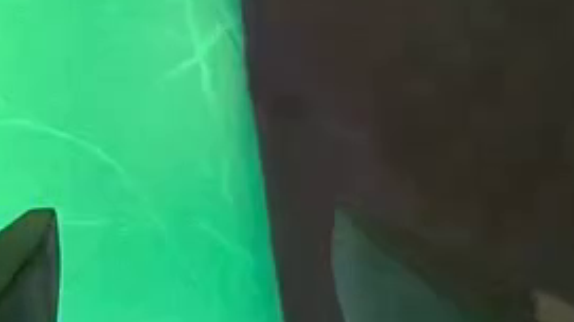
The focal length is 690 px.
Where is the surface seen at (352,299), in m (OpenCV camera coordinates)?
(0.009, 0.020, 0.103)

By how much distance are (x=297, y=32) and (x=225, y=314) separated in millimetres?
80

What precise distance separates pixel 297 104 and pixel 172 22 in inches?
1.67

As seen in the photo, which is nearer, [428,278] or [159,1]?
[428,278]

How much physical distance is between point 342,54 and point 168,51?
4.8 cm

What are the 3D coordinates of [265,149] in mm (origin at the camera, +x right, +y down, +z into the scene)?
(-6, -3, 193)

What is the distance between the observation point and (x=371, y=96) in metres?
0.196

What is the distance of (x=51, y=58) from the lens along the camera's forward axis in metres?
0.191

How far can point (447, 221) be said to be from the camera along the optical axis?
0.640 ft

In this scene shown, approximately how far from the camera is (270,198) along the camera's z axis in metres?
0.192

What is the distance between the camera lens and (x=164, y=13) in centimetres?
19.4

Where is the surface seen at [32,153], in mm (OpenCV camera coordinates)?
(-73, -2, 188)

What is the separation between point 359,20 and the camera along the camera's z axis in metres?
0.197

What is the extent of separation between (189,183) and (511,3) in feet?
0.326

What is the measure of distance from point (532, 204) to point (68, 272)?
12.5 cm

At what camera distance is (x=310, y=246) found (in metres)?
0.192

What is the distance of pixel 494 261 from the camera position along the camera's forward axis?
19.5 centimetres

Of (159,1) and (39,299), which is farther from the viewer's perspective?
(159,1)

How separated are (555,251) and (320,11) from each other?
87mm

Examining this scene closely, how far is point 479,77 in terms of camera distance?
0.199 metres

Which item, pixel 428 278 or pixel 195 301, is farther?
pixel 195 301
